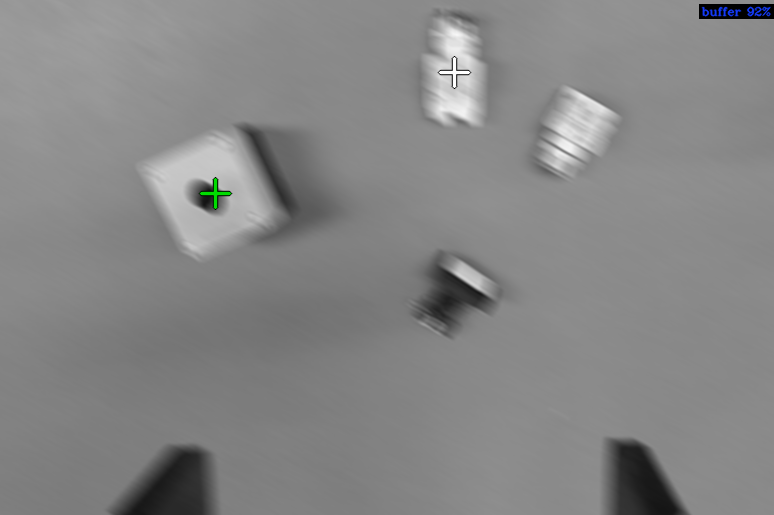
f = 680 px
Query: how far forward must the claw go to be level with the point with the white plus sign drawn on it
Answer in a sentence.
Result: That'd be 361 mm.
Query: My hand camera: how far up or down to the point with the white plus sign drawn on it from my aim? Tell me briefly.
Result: 130 mm up.
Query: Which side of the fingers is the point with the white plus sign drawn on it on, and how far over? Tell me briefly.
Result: Approximately 7 mm to the right.
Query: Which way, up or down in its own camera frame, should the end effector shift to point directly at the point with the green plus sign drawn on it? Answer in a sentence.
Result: Up, toward the point with the green plus sign drawn on it.
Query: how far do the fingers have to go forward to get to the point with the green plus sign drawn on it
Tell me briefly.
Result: 355 mm forward.
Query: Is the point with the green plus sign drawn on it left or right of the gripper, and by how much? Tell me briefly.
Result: Best guess: 173 mm to the left.
